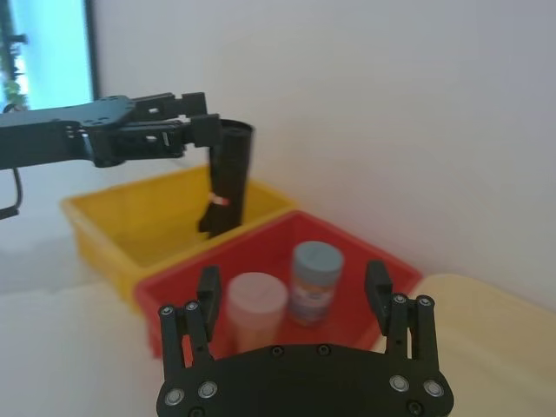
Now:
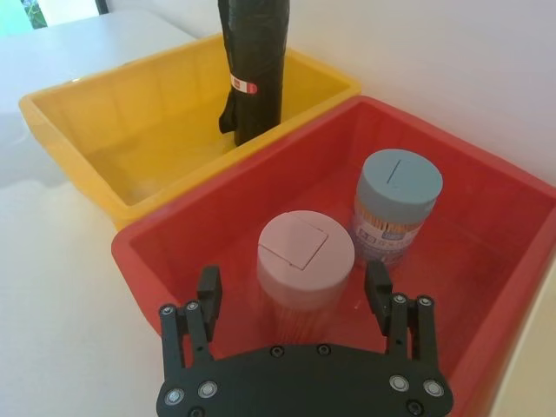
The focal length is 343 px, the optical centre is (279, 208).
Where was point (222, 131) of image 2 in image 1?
[200, 230]
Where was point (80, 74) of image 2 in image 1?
[86, 184]
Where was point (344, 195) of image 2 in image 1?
[286, 277]
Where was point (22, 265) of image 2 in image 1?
[38, 319]
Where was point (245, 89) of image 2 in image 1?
[221, 202]
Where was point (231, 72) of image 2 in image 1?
[211, 191]
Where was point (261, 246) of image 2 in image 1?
[232, 289]
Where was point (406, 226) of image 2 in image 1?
[322, 288]
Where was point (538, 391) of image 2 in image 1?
hidden
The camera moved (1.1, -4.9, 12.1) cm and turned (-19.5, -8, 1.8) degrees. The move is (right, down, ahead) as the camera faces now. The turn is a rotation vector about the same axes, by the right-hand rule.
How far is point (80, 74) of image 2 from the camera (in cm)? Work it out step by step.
Same point in image 1: (86, 184)
Lens distortion: small
Without the rotation = (86, 184) rotated by (19.5, 8, -1.8) degrees = (130, 71)
Disparity in x = 130 - 80 = 50 px
Pixels from centre = 130 - 279 = -149 px
Depth = (focal length · move right - pixels from centre · move ahead) / disparity = (343 · 1.1 - (-149) · 12.1) / 50 = (377.3 - (-1802.9)) / 50 = 2180.2 / 50 = 43.6 cm
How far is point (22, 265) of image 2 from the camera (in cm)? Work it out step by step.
Same point in image 1: (38, 319)
Lens distortion: small
Without the rotation = (38, 319) rotated by (19.5, 8, -1.8) degrees = (114, 201)
Disparity in x = 114 - 22 = 92 px
Pixels from centre = 114 - 279 = -165 px
Depth = (focal length · move right - pixels from centre · move ahead) / disparity = (343 · 1.1 - (-165) · 12.1) / 92 = (377.3 - (-1996.5)) / 92 = 2373.8 / 92 = 25.8 cm
